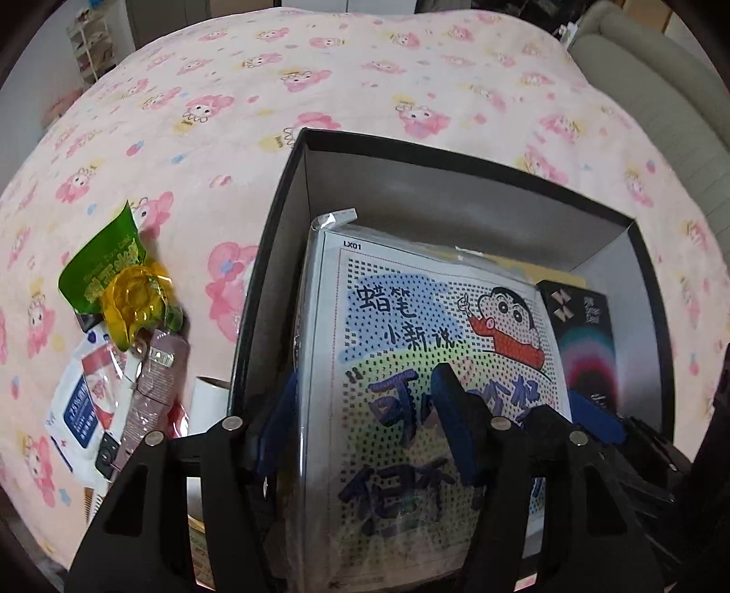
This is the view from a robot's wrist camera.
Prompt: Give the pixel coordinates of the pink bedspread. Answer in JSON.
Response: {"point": [319, 82]}

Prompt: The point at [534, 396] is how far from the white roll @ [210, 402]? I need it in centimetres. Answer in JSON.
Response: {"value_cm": 18.8}

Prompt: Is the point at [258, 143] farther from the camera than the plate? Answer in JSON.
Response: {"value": null}

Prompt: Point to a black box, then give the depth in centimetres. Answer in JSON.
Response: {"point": [283, 255], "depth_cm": 13.3}

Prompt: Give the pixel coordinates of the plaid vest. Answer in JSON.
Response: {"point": null}

